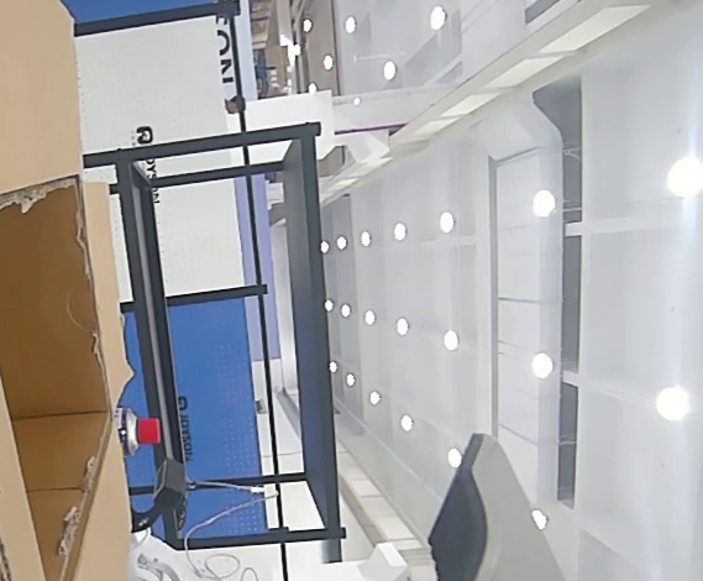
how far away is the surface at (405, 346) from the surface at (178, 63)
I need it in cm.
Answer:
Approx. 461.5cm
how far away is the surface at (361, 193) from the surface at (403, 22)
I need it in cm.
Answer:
Approx. 182.6cm
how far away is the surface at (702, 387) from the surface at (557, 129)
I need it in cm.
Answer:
Approx. 231.1cm
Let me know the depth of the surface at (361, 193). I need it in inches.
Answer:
Approx. 304.0in
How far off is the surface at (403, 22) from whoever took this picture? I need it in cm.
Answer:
Approx. 664.4cm
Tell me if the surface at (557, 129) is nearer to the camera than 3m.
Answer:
No
